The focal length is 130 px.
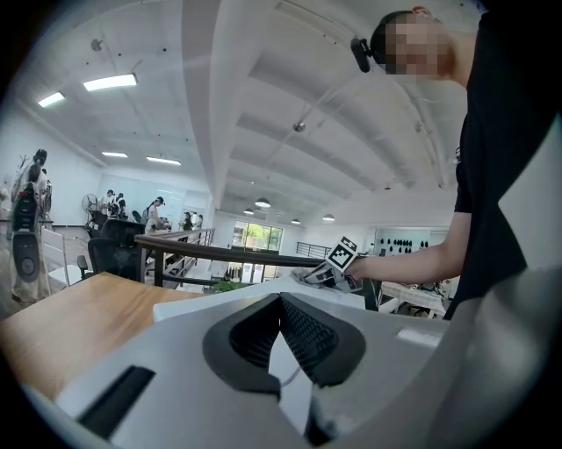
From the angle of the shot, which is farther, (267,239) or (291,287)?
(267,239)

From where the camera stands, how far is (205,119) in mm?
1004

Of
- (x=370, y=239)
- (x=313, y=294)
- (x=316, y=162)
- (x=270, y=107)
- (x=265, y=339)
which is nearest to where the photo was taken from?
(x=265, y=339)

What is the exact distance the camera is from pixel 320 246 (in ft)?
19.069

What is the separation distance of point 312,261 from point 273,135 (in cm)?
319.1

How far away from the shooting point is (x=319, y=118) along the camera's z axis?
2.319 metres

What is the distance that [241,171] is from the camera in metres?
4.894

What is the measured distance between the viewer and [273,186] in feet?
18.384

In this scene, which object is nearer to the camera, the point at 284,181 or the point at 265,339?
the point at 265,339

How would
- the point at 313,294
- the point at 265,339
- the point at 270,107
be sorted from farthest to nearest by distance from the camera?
1. the point at 270,107
2. the point at 313,294
3. the point at 265,339

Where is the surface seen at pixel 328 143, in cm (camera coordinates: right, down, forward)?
(126.9, -220.8, 307.6)

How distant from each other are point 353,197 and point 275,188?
352.1cm

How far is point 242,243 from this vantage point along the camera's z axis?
19.395 ft

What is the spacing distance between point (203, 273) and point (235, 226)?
3.377 meters

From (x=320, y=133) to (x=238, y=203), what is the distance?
4616mm

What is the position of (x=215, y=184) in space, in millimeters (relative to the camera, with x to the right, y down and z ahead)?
(-1700, -1086, 3160)

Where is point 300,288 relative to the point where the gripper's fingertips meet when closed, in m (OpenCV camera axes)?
(0.055, 0.148, 0.288)

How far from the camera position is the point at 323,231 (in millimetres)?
5918

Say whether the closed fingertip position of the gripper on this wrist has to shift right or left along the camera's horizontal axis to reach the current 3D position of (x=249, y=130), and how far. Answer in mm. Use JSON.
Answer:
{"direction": "left", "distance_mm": 761}

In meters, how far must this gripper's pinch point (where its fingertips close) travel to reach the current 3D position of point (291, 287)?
0.327

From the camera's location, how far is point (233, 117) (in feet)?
7.896

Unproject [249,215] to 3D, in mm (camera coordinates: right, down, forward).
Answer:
(-1452, -510, 6059)

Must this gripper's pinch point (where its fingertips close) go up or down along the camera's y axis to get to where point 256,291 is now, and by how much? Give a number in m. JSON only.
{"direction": "down", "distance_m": 0.124}

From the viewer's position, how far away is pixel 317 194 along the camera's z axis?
5803 mm

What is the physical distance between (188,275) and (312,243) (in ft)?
16.441

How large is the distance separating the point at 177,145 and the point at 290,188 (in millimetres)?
4664

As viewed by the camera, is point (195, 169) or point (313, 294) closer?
point (313, 294)
